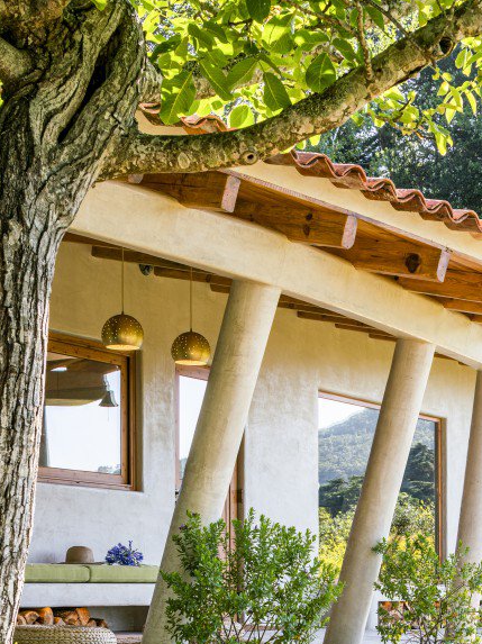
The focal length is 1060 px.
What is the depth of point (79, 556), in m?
9.023
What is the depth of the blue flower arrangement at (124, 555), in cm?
938.3
